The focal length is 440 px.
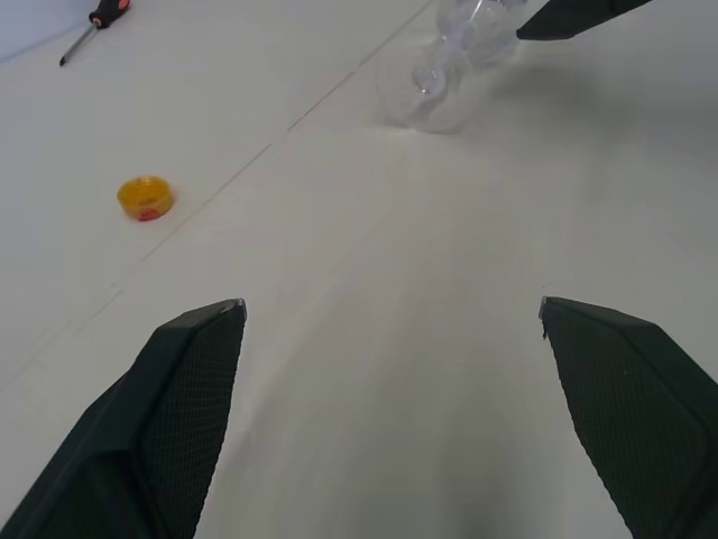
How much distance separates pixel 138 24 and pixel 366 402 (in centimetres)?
51.0

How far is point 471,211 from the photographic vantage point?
242 millimetres

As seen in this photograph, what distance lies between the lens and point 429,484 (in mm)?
148

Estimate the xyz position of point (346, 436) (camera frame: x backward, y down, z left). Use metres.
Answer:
(-0.166, 0.062, 0.005)

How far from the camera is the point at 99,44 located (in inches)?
17.96

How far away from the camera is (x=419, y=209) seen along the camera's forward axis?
24.7cm

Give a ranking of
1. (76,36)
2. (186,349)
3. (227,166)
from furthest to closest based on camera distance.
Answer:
(76,36) > (227,166) > (186,349)

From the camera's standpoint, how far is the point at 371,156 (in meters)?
0.283

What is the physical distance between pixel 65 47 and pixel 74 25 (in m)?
0.063

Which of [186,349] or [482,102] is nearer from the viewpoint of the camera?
[186,349]

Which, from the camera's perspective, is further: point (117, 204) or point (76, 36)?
point (76, 36)

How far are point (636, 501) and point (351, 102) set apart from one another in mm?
307

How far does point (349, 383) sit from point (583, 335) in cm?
11.4

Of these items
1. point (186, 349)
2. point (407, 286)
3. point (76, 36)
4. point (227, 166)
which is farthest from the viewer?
point (76, 36)

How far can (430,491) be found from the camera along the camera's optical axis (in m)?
0.146

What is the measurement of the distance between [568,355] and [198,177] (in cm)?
25.8

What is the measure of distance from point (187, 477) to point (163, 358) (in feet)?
0.062

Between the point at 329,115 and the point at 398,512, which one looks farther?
the point at 329,115

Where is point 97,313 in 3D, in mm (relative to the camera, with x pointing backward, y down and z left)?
(-223, 22, 133)

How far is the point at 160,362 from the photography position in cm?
6.8

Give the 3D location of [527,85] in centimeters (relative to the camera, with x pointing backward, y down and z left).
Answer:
(-30.9, -13.1, -11.9)

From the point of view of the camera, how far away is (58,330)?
21.8cm

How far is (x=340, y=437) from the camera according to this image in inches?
6.56
